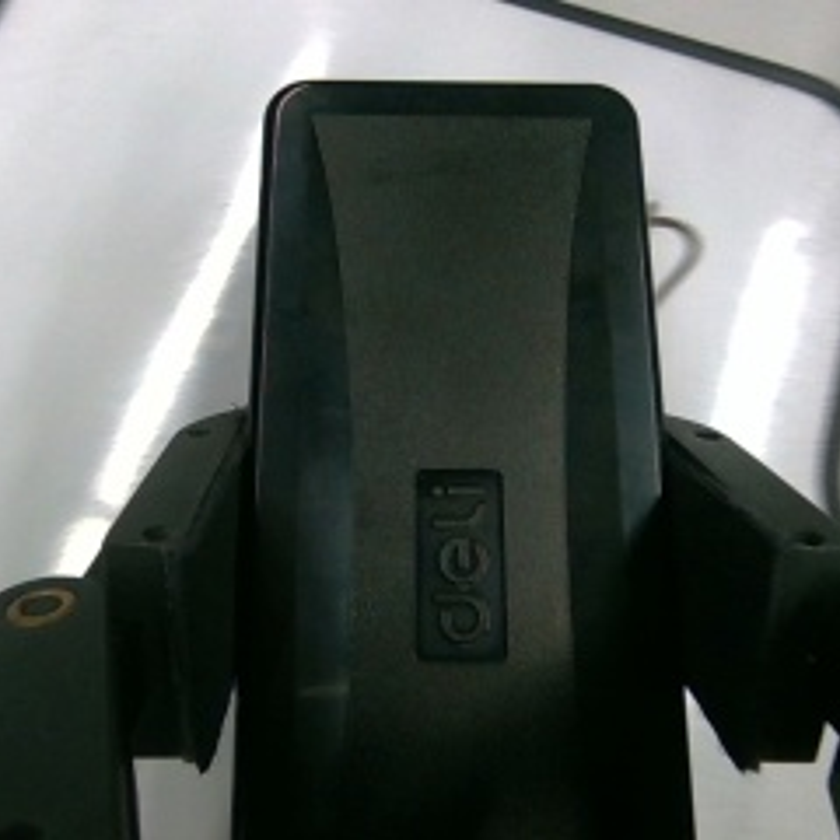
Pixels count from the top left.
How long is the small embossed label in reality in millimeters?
19 mm
